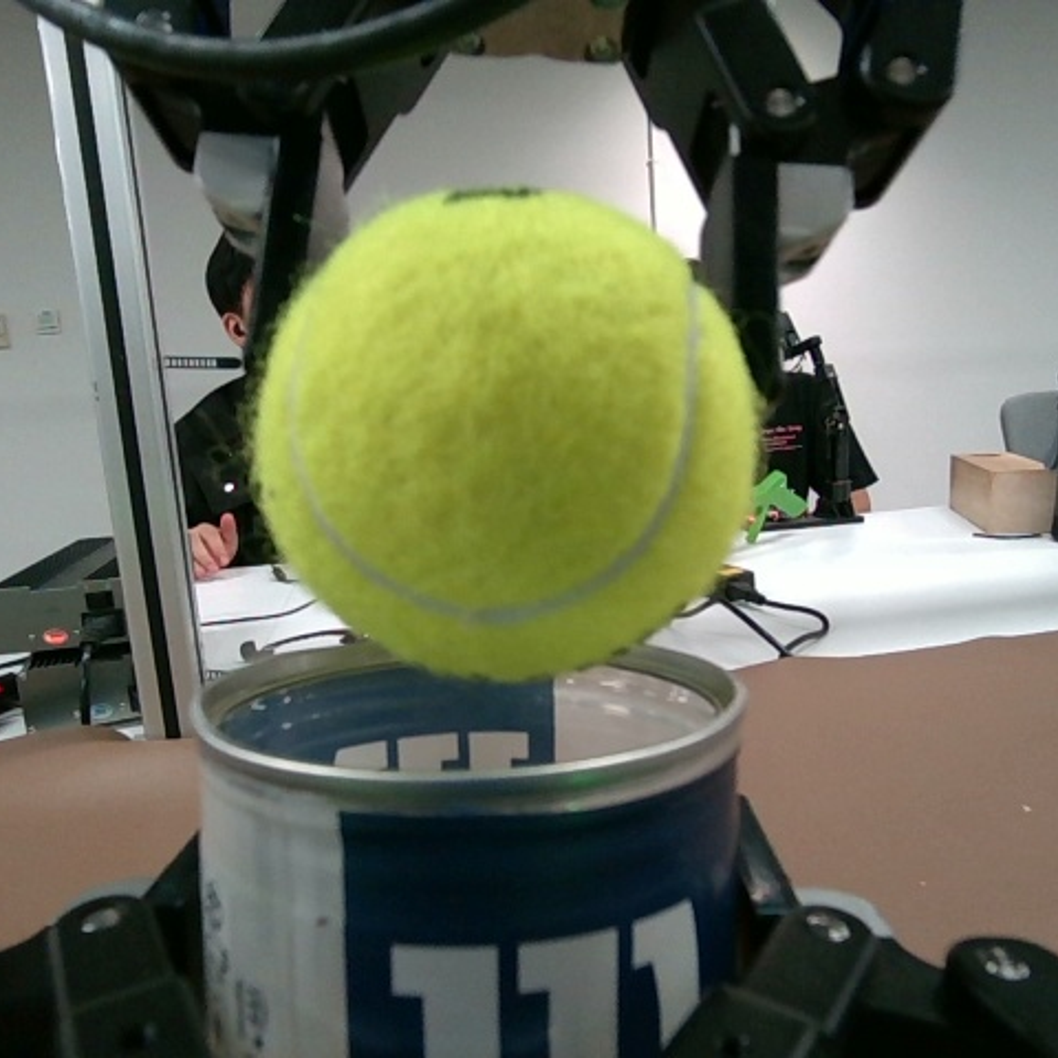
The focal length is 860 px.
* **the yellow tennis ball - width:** 5.3 centimeters
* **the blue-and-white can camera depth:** 9.5 centimeters
